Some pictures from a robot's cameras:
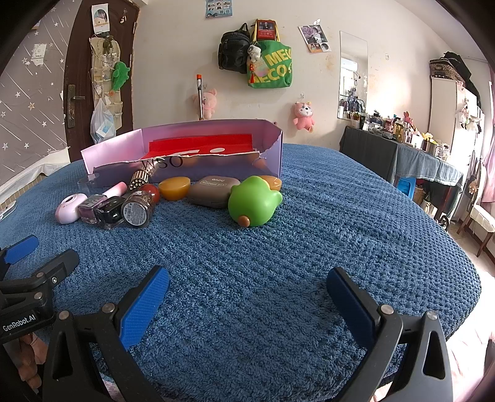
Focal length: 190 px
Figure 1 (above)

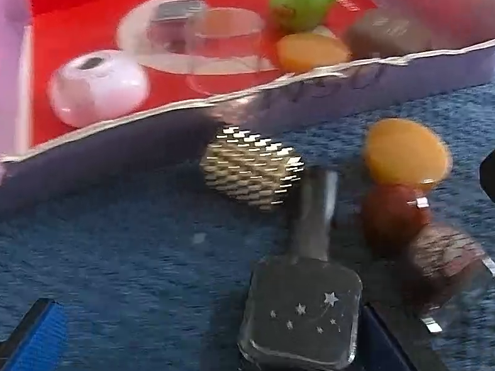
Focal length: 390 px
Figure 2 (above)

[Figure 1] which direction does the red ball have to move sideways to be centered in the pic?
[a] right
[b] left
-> [a]
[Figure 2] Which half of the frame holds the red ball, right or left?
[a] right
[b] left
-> [a]
